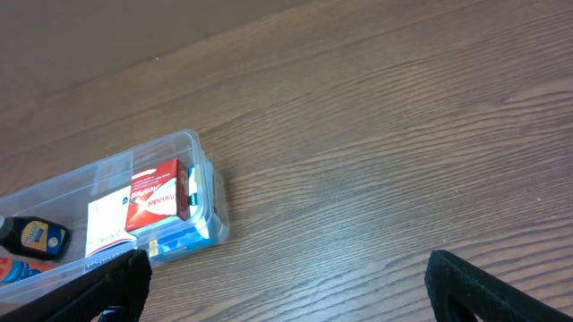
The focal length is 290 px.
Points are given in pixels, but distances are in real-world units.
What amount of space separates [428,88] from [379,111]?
8.0cm

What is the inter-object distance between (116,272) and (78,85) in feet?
2.464

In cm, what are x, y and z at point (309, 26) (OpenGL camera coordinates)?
(5.0, 26.1, -56.5)

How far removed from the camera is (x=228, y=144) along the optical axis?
1.526 ft

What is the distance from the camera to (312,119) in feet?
1.477

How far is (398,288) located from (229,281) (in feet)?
0.643

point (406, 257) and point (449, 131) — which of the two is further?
point (449, 131)

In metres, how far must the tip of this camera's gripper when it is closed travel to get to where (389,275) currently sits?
0.268

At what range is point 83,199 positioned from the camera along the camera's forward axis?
0.422m

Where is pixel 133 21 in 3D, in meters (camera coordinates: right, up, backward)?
(-0.300, 0.276, -0.575)

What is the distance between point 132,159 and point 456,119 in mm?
438

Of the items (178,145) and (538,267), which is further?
(178,145)

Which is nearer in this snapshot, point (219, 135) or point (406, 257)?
point (406, 257)

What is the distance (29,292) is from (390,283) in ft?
1.457

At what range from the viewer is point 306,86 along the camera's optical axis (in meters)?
0.488

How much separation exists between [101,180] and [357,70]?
421 mm

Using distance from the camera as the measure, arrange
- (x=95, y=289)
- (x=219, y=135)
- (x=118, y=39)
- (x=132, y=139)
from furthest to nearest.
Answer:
(x=118, y=39), (x=132, y=139), (x=219, y=135), (x=95, y=289)

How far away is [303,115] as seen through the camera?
0.458m

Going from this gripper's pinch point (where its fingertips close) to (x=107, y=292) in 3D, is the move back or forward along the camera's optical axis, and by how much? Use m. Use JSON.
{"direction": "back", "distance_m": 0.020}

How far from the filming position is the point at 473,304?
71 mm

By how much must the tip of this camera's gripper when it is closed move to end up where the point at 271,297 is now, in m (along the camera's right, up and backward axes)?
(-0.014, -0.125, -0.240)

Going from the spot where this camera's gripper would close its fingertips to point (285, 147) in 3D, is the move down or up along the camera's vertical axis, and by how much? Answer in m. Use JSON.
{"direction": "up", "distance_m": 0.054}

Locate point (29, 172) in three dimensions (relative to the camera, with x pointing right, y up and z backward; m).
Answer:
(-0.487, -0.024, -0.549)

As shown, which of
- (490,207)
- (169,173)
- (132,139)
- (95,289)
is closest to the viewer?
(95,289)

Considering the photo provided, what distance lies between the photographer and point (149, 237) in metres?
0.344

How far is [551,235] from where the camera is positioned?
0.300 m

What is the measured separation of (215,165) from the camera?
1.479ft
